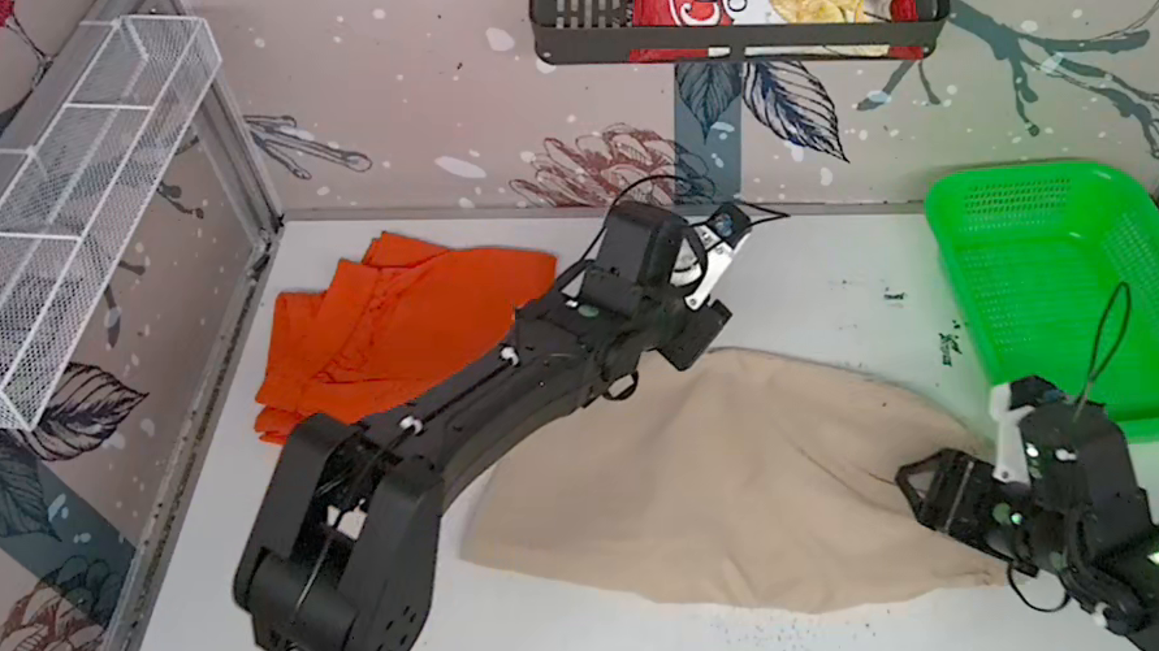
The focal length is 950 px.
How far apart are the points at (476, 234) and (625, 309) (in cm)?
52.3
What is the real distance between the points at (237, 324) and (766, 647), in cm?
75.8
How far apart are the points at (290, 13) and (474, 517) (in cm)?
60.1
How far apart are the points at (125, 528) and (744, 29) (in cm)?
80.6
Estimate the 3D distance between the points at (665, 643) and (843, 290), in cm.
47.9
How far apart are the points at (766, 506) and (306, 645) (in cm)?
51.9
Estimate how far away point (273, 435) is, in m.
1.01
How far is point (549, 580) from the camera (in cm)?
89.7
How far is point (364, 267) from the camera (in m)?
1.15
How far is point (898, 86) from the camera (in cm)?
114.4
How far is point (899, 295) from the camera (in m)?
1.14
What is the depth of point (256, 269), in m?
1.24
